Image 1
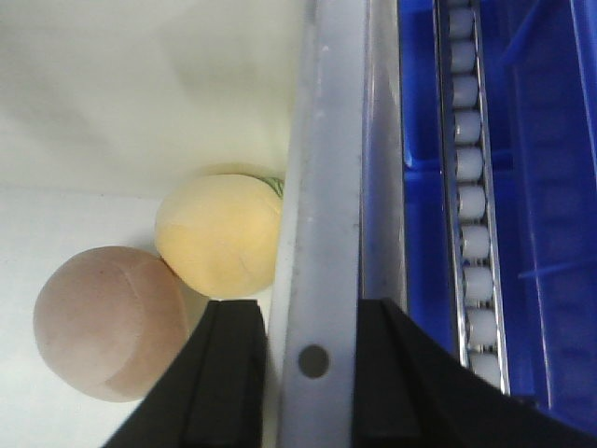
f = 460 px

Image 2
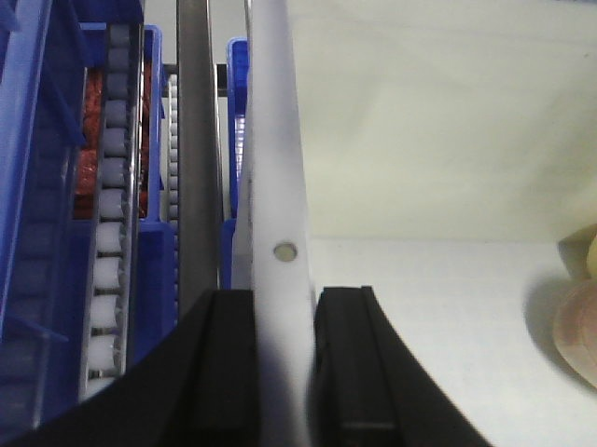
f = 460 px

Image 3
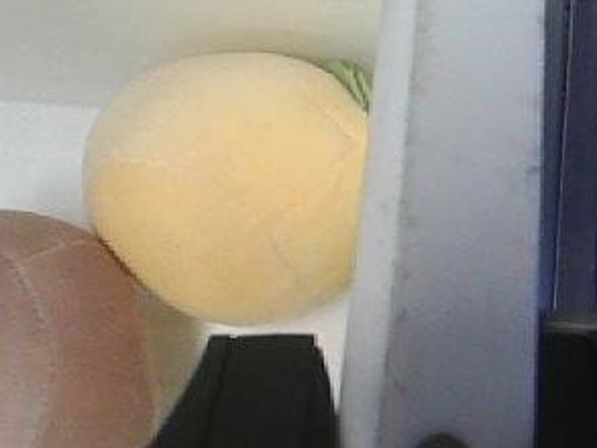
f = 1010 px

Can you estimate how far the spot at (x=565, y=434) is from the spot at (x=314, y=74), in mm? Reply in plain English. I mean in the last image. The distance separating the spot at (x=314, y=74) and the spot at (x=565, y=434) is roughly 197 mm.
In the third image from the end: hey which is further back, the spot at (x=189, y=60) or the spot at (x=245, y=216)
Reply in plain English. Of the spot at (x=189, y=60) and the spot at (x=245, y=216), the one sitting further away is the spot at (x=245, y=216).
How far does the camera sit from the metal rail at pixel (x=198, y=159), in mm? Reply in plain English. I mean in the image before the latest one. From the lens, the metal rail at pixel (x=198, y=159) is about 460 mm away.
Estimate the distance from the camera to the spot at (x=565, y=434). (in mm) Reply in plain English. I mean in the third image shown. The spot at (x=565, y=434) appears at a camera distance of 91 mm.
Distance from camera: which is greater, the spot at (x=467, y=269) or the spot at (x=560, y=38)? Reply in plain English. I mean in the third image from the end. For the spot at (x=467, y=269) versus the spot at (x=560, y=38), the deeper object is the spot at (x=467, y=269).
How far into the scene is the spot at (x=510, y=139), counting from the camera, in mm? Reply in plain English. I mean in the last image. Along the camera's viewing axis, the spot at (x=510, y=139) is 94 mm out.
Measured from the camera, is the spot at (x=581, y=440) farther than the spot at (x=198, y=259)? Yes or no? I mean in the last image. no
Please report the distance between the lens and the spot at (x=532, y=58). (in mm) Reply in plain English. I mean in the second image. The spot at (x=532, y=58) appears at a camera distance of 237 mm.
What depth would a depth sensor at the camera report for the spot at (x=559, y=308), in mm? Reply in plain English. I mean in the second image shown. The estimated depth of the spot at (x=559, y=308) from the camera is 335 mm.
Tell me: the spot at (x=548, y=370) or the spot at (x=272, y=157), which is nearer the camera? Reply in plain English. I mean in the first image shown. Between the spot at (x=548, y=370) and the spot at (x=272, y=157), the lens is nearest to the spot at (x=272, y=157).
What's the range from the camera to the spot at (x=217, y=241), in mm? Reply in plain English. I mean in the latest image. The spot at (x=217, y=241) is at a depth of 269 mm.
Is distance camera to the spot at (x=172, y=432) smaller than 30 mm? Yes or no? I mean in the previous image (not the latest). no
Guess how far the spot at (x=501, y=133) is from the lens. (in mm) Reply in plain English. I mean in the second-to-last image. The z-distance from the camera to the spot at (x=501, y=133) is 279 mm.
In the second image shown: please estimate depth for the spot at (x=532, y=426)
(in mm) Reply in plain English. Measured from the camera, the spot at (x=532, y=426) is 315 mm away.
